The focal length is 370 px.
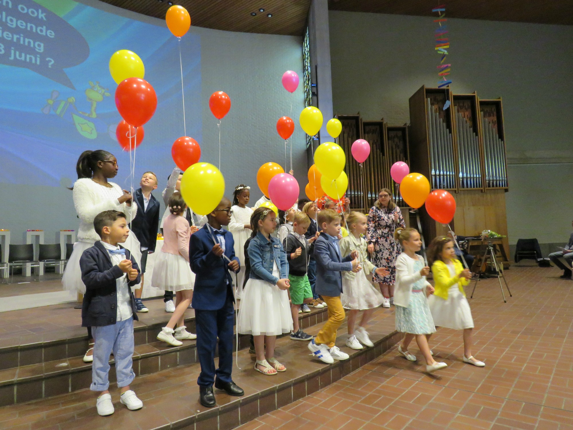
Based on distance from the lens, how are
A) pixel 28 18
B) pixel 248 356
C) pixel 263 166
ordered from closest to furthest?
1. pixel 248 356
2. pixel 263 166
3. pixel 28 18

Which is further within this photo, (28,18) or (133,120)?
(28,18)

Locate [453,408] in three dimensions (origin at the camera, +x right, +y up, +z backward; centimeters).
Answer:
(107, -124, -238)

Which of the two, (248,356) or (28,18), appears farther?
(28,18)

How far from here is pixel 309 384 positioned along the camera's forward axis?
8.87 feet

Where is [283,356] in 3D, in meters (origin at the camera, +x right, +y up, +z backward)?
(-0.03, -1.17, -3.07)

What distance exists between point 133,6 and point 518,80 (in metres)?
10.9

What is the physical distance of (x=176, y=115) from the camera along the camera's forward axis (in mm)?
9164

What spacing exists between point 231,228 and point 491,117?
27.7 feet

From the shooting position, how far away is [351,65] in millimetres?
10742

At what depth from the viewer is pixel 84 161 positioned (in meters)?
2.67

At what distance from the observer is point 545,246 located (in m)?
10.9

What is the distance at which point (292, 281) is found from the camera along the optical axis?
142 inches

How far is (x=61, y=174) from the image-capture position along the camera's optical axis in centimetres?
768

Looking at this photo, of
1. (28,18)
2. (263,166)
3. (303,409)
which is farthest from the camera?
(28,18)

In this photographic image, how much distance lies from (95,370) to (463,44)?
12523mm

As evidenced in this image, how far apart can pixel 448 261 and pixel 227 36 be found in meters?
9.08

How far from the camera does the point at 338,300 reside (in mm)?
3004

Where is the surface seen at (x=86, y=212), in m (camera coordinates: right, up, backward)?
(-1.35, 0.02, -2.51)

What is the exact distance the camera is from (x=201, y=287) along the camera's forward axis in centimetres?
230

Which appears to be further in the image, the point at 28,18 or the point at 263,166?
the point at 28,18

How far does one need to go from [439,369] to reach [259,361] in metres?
1.49

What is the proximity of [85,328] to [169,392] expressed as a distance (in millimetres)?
1039
